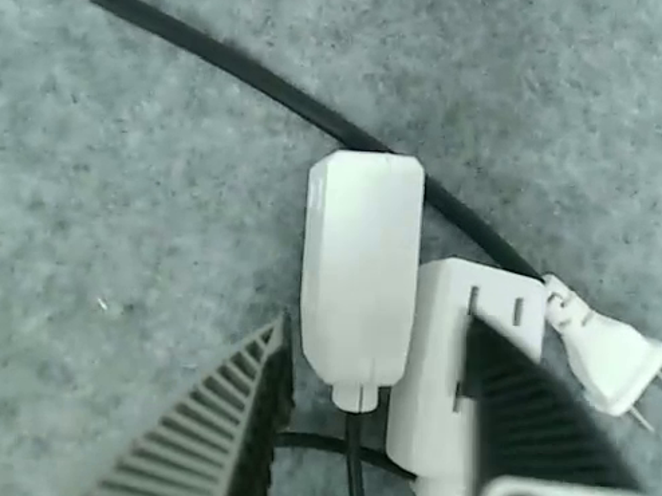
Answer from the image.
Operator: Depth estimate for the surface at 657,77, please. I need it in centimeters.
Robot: Roughly 17.6 cm from the viewpoint.
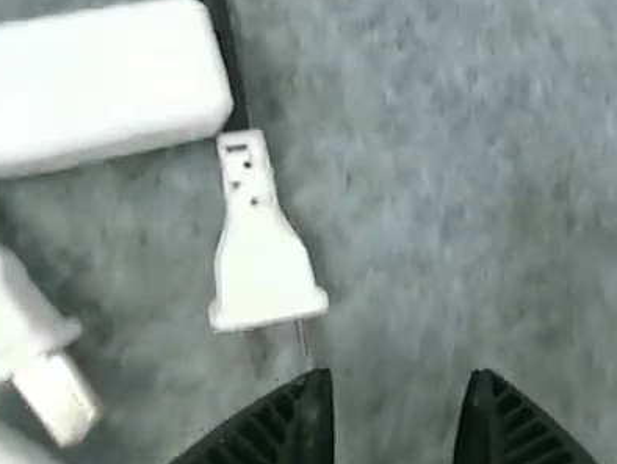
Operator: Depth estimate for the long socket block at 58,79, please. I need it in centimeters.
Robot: Roughly 12.5 cm from the viewpoint.
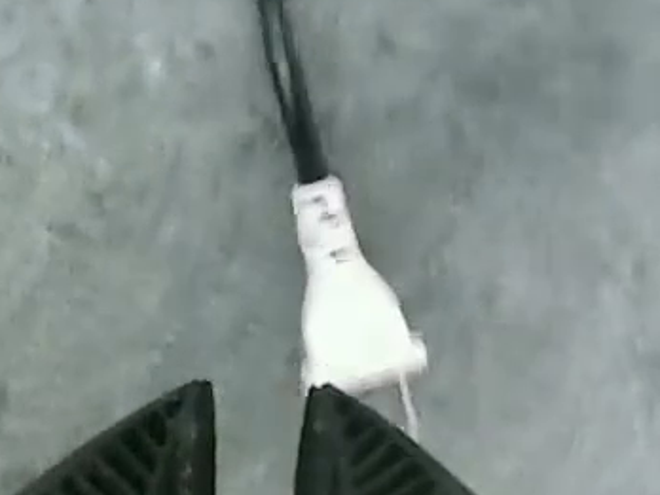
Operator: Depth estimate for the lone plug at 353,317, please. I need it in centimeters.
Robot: Roughly 16.9 cm from the viewpoint.
